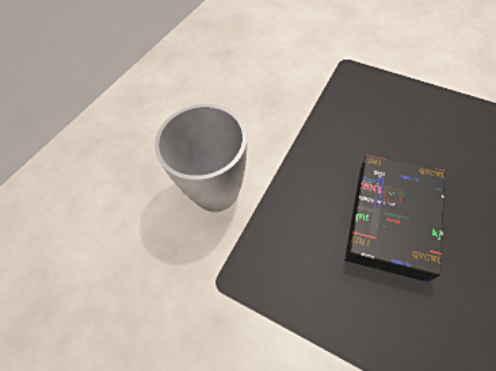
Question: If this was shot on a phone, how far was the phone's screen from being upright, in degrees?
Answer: 61

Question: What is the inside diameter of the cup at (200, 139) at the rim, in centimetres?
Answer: 7.2

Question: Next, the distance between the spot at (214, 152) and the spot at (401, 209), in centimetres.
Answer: 19.3

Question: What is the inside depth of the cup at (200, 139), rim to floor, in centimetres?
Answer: 9.1

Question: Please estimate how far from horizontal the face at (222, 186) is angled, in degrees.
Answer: 84

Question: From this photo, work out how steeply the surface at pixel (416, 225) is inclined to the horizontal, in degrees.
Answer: 0

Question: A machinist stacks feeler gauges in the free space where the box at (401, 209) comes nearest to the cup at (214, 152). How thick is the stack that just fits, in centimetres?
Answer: 11.3

